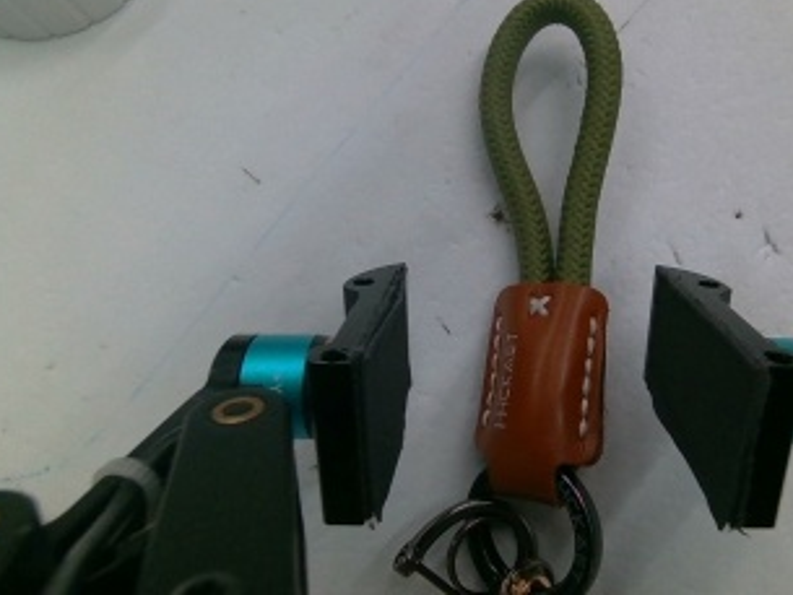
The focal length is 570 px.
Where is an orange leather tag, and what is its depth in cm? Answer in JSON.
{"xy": [539, 424], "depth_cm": 9.9}
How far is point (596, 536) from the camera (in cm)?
9.5
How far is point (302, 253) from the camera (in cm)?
12.3
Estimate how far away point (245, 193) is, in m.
0.126
